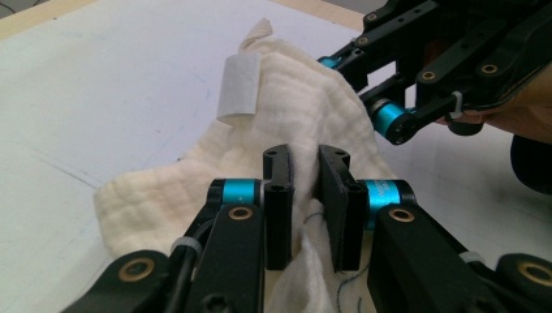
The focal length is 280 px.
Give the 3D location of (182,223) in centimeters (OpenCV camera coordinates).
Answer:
(-4.7, 3.4, 14.2)

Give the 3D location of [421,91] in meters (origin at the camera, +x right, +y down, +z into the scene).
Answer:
(0.065, -0.028, 0.125)

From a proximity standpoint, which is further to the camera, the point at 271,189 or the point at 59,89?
the point at 59,89

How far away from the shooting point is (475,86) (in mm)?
123

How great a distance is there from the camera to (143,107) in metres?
0.232

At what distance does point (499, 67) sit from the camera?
0.117 metres

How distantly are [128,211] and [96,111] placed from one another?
125mm

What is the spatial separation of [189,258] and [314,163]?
55 mm

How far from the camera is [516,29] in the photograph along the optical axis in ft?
0.392

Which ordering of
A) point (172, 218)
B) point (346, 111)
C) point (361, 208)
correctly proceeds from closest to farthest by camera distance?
point (361, 208), point (346, 111), point (172, 218)

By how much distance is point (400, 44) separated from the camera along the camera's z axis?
0.507ft

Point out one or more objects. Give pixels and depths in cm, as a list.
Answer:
- white label (236, 88): 12.5 cm
- cloth (306, 106): 11.3 cm

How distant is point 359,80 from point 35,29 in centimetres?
32.1

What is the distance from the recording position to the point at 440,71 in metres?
0.122

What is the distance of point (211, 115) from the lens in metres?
0.236

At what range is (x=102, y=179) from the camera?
18.5 cm

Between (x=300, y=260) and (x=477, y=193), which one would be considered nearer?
(x=300, y=260)

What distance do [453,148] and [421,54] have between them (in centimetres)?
13.0
